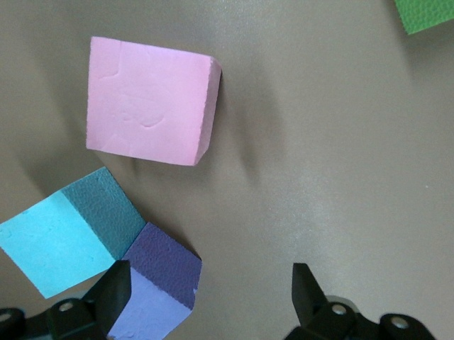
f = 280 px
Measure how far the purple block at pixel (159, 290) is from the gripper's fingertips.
About 43 millimeters.
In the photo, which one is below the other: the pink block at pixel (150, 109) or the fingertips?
In the photo, the fingertips are below the pink block at pixel (150, 109).
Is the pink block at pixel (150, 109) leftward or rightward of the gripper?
Looks like left.
